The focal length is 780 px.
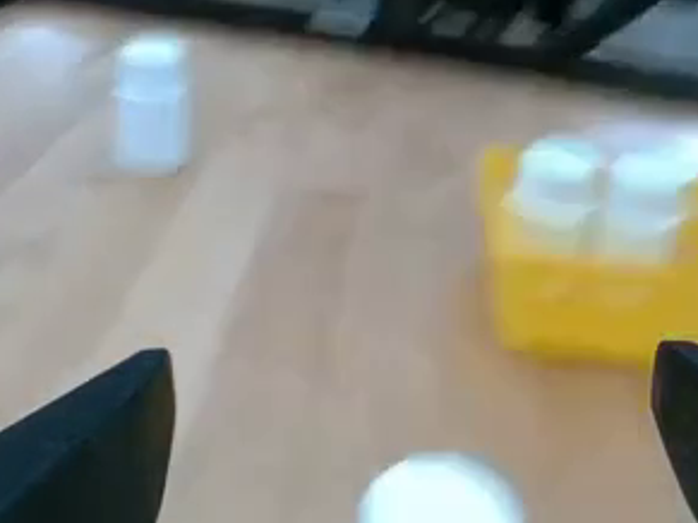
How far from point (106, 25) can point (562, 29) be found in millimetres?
384

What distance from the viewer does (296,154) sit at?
47.7 centimetres

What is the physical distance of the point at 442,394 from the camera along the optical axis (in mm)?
316

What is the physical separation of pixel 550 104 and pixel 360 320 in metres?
0.332

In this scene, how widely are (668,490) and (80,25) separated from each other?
55.1 centimetres

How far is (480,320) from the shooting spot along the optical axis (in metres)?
0.362

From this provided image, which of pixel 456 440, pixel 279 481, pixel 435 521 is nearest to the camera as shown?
pixel 435 521

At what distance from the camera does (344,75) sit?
23.61 inches

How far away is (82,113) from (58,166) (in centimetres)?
7.3

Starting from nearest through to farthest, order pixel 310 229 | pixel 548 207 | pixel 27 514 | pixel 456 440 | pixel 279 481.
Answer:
pixel 27 514 < pixel 279 481 < pixel 456 440 < pixel 548 207 < pixel 310 229

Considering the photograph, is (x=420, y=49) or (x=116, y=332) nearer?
(x=116, y=332)

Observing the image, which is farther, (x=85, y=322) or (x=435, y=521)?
(x=85, y=322)

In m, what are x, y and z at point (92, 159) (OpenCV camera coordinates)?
(-0.146, -0.058, 0.438)

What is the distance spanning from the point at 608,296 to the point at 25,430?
11.41 inches

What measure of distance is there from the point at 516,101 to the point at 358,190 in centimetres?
21.4

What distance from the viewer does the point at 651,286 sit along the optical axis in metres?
0.328

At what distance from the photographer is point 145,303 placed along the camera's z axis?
1.114ft

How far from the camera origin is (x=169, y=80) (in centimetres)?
41.4

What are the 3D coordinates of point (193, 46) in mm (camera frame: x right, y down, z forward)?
(-125, -172, 615)

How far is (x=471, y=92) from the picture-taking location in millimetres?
603

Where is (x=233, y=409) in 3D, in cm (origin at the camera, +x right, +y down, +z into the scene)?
(-4.4, 5.5, 29.5)

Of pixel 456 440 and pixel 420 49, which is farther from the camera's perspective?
pixel 420 49

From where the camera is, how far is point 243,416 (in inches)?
11.50
